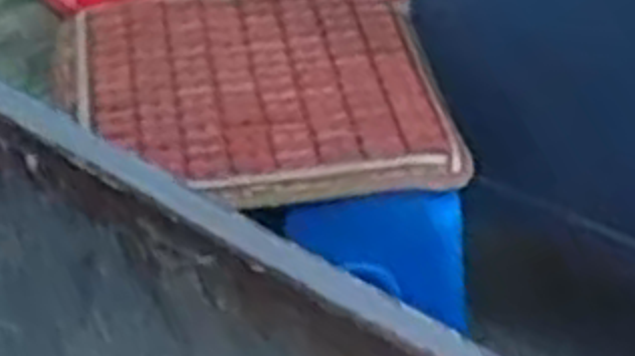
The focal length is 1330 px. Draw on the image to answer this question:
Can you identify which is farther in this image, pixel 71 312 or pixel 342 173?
pixel 342 173

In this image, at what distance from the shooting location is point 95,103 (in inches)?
39.03

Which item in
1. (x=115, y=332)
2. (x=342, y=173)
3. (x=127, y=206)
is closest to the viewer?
(x=127, y=206)

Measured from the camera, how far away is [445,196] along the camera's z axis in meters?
0.941

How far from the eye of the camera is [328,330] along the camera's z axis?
521mm

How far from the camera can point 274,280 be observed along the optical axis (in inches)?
20.91

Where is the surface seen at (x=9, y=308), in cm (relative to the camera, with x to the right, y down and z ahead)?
(-16.6, 7.1, 70.9)

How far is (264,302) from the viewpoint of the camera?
54.1 centimetres

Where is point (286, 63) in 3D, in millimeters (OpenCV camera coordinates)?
(-24, -88, 1018)

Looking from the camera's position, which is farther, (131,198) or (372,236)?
(372,236)

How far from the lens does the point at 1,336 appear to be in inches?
28.64

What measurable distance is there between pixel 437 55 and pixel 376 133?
1.179 feet

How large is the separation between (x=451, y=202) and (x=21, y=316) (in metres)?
0.347

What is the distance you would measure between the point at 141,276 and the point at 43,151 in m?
0.073

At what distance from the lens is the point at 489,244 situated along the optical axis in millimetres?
1241

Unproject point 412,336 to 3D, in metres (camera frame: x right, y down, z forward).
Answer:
(0.035, 0.059, 0.502)

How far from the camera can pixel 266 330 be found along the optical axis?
21.75 inches

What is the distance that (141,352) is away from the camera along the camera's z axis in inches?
25.26

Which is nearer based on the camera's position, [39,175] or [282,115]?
[39,175]

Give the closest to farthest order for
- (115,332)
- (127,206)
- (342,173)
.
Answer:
(127,206) < (115,332) < (342,173)

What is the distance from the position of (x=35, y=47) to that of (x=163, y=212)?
1.263 metres

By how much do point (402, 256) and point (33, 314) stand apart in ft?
1.044

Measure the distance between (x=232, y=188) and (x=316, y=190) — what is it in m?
0.058
